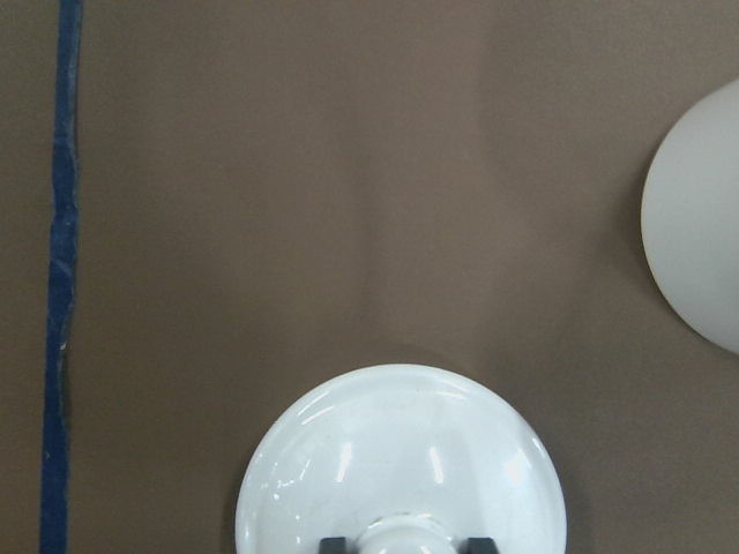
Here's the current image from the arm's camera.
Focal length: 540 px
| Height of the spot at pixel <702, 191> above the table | 3.3 centimetres |
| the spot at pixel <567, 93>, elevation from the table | 0.0 centimetres |
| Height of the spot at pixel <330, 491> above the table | 1.8 centimetres |
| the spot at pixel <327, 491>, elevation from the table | 1.7 centimetres |
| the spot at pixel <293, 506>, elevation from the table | 1.6 centimetres |
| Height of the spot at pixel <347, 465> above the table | 1.7 centimetres |
